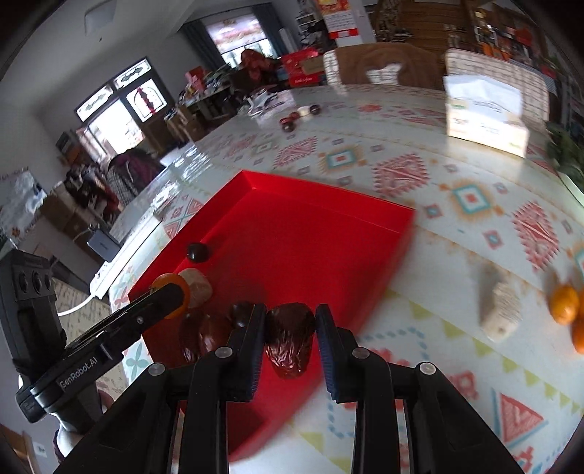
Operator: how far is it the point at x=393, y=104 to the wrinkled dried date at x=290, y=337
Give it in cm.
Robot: Around 49.4 cm, point to point.
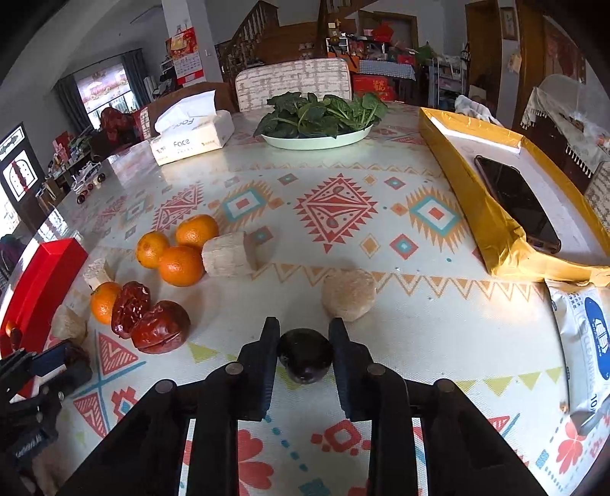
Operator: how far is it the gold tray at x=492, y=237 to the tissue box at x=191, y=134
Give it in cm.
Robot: Around 41.8 cm, point to point.
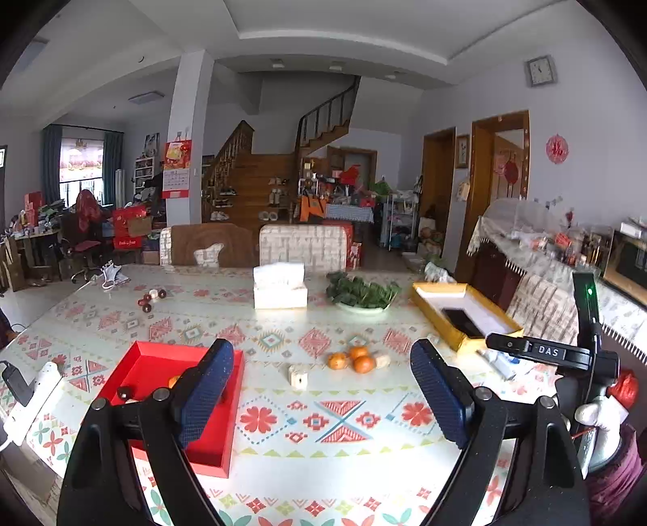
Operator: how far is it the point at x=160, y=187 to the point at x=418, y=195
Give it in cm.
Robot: Around 390.0 cm, point to point.
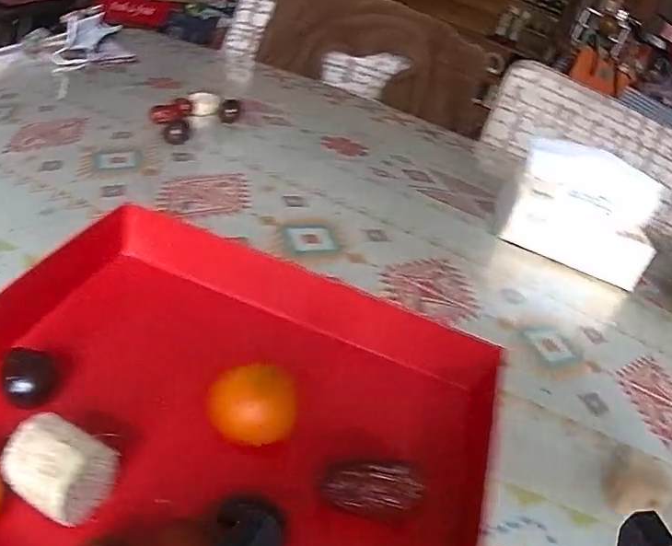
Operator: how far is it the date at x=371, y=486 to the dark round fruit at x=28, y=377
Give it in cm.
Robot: Around 15.2 cm, point to point.
